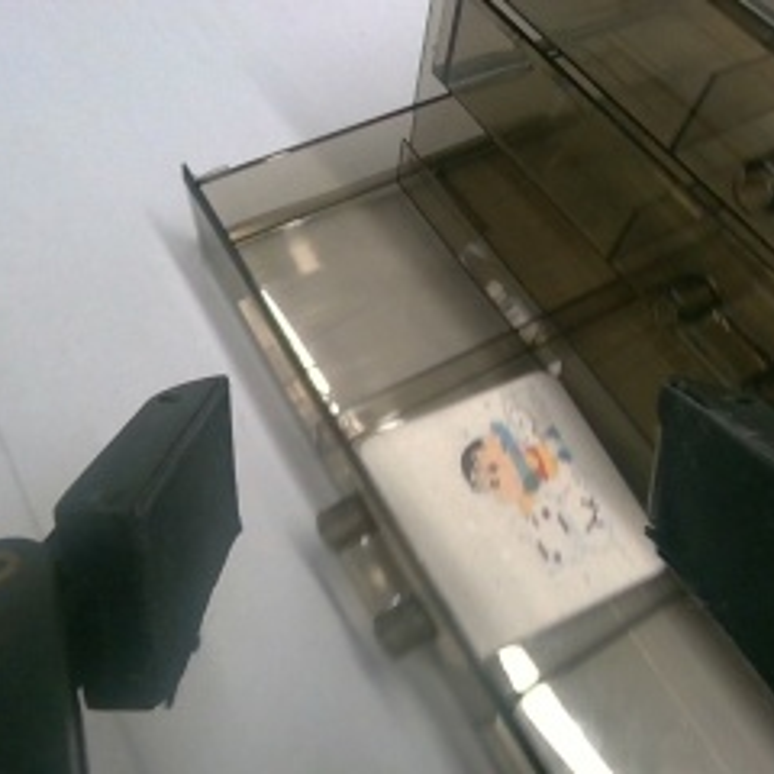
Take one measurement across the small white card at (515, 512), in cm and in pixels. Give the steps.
True size ≈ 5.5 cm
Edge pixels: (462, 404), (567, 615)
Size in pixels = √((567 - 462)² + (615 - 404)²) = 236 px
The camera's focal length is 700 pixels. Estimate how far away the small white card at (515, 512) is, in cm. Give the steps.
Distance = focal length · true size / size in pixels = 700 · 5.5 / 236 = 16.3 cm
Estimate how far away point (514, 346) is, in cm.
19.3
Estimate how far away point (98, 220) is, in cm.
20.8
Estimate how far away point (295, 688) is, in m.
0.149
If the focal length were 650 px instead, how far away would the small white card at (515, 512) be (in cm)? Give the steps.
Distance = focal length · true size / size in pixels = 650 · 5.5 / 236 = 15.1 cm
